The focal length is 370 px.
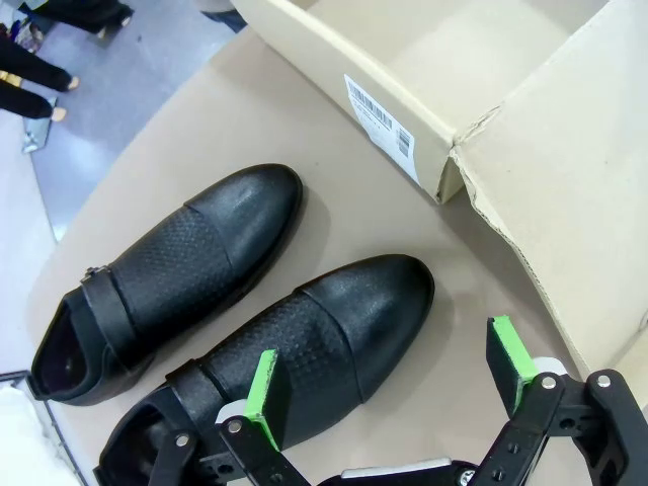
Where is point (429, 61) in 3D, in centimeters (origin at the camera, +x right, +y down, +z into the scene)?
(8.1, -14.5, 25.2)

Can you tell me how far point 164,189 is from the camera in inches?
12.11

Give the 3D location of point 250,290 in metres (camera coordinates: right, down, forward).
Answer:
(-0.057, 0.031, 0.274)

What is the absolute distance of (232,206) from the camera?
232 mm

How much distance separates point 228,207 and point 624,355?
29.8 cm

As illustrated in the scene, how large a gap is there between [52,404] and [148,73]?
183.8cm

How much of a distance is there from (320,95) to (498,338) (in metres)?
0.230

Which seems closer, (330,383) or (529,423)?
(529,423)

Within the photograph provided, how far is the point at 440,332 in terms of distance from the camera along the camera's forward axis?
239 mm

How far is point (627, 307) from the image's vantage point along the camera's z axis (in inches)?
7.16

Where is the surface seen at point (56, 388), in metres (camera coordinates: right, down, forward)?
(-0.207, 0.107, 0.213)

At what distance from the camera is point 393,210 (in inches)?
10.02

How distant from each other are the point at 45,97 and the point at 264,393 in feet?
8.639

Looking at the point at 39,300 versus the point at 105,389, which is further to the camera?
the point at 39,300

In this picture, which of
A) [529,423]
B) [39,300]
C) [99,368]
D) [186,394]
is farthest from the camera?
[39,300]

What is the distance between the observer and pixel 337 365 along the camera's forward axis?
0.211 metres

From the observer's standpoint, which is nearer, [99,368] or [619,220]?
[619,220]

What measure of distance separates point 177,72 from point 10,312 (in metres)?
1.815

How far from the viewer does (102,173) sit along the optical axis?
152.0 centimetres

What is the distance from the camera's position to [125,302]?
212mm

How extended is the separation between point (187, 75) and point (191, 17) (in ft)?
1.202

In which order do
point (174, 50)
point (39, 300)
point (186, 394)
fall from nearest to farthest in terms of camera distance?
point (186, 394)
point (39, 300)
point (174, 50)

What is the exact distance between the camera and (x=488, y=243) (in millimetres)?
235
